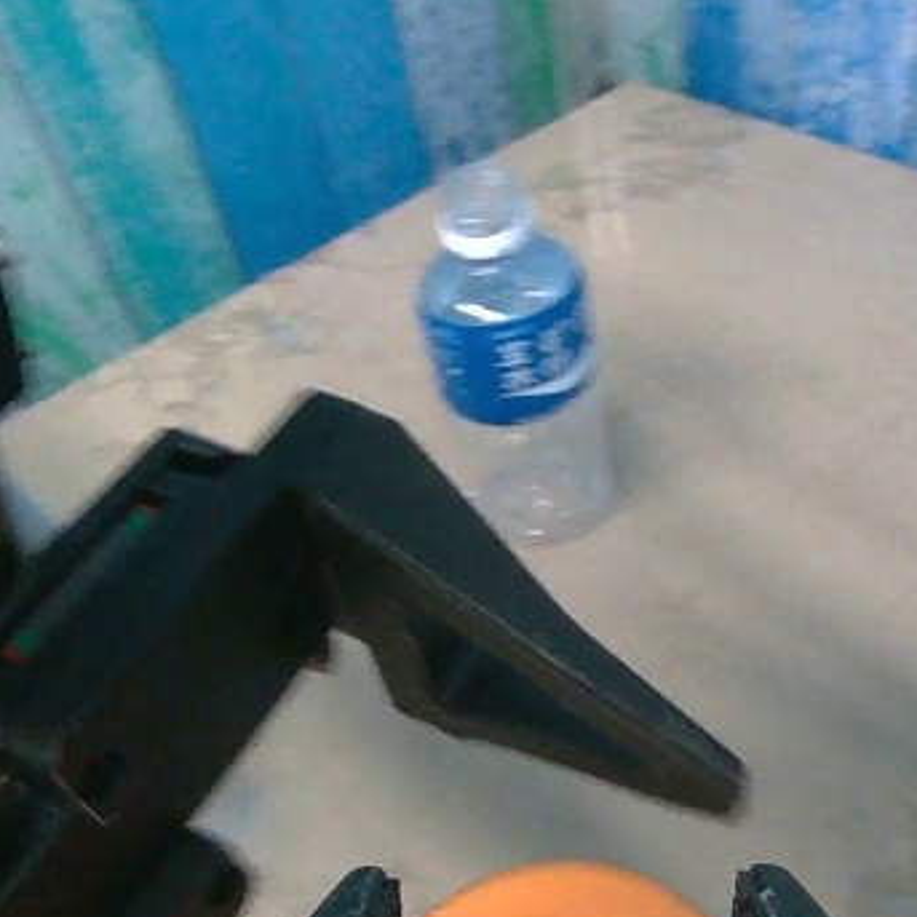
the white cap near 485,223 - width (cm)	3.1
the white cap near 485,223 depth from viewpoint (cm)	36.2
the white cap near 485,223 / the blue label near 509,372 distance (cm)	5.3
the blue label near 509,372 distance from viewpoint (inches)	15.1
